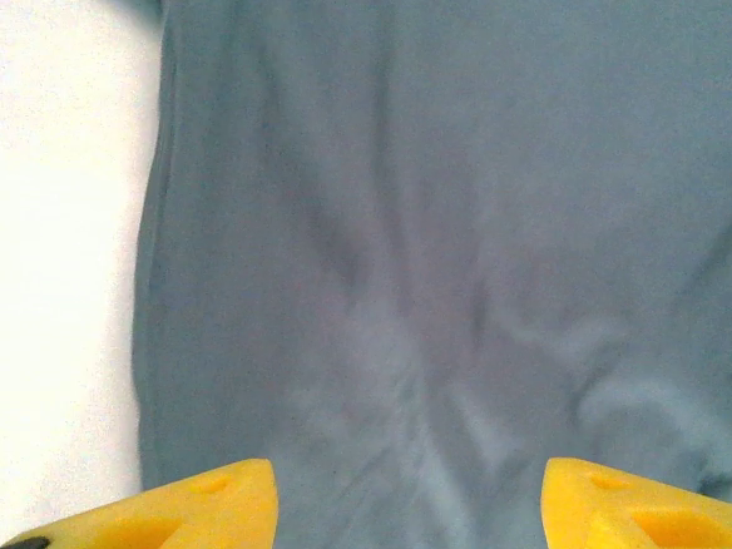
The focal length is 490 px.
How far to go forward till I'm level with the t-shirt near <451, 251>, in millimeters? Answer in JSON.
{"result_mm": 179}

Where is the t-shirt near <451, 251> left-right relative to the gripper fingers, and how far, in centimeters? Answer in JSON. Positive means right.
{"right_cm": 2.4}

